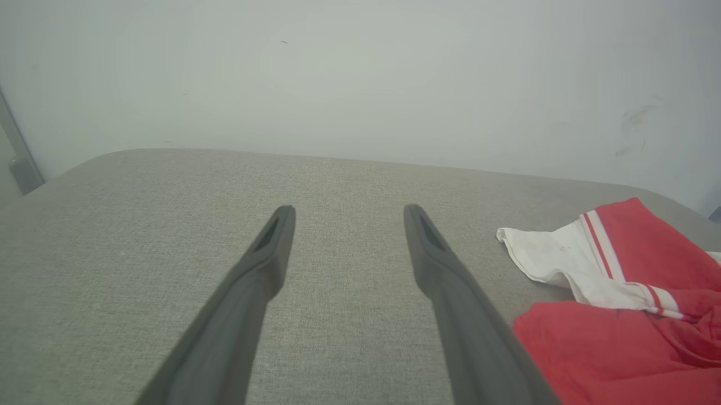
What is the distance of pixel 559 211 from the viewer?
383 millimetres

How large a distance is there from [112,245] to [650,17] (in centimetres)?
97.8

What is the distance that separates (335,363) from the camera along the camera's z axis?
0.18 metres

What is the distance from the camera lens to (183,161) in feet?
1.34

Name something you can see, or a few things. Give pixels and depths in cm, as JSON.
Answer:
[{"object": "shirt", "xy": [626, 315], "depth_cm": 19.8}]

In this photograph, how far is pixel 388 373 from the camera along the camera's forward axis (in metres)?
0.18

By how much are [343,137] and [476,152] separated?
0.32 m

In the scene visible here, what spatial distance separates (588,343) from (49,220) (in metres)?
0.49

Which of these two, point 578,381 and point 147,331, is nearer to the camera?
point 578,381

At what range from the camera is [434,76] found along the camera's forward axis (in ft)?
1.86

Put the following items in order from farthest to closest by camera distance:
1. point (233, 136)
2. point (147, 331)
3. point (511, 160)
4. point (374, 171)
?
point (511, 160)
point (233, 136)
point (374, 171)
point (147, 331)

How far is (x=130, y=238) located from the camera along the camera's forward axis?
0.26 m

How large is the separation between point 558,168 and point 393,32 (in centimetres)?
54.0

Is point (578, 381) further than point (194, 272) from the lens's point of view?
No

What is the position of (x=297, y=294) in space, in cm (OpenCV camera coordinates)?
(-4.9, 8.1, 22.2)

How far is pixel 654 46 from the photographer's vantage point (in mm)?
558

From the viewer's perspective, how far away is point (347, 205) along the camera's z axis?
334mm

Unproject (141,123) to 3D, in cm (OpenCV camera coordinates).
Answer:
(-46.9, -15.3, 58.3)
